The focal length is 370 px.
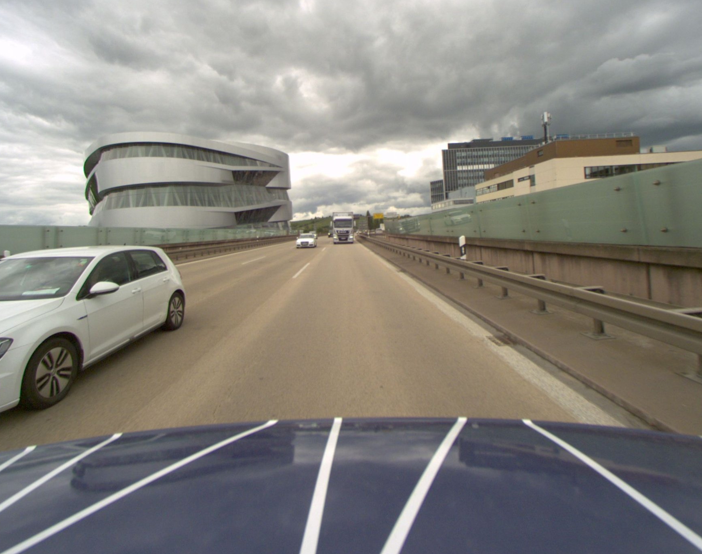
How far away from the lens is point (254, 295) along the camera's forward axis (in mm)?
9928

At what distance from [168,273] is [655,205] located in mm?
7150

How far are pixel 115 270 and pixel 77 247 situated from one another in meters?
13.3

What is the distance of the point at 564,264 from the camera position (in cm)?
702

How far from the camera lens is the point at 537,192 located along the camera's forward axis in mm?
73195

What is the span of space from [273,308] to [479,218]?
21.2 feet

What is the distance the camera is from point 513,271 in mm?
9101

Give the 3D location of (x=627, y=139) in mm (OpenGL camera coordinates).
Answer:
(51725, 25897, -68226)

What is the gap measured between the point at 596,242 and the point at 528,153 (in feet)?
272

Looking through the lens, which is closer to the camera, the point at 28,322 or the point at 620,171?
the point at 28,322

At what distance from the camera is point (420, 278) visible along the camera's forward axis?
11.9 m

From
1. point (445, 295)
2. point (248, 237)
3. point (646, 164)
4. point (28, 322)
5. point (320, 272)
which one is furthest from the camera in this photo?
point (646, 164)

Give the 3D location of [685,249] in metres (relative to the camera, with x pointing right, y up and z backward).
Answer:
(4.01, 0.36, -4.55)

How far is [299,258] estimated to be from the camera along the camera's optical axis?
22615mm

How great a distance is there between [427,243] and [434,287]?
27.2ft

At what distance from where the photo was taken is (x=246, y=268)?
57.7ft

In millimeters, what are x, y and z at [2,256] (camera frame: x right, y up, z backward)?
(-10100, 620, -10276)

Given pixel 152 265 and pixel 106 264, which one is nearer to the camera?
pixel 106 264

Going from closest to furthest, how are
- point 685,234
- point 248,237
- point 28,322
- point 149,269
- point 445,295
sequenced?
point 28,322 → point 685,234 → point 149,269 → point 445,295 → point 248,237

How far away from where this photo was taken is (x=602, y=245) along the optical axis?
597cm

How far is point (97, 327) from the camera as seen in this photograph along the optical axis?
4.09 metres

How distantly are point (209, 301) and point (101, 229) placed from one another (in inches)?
432
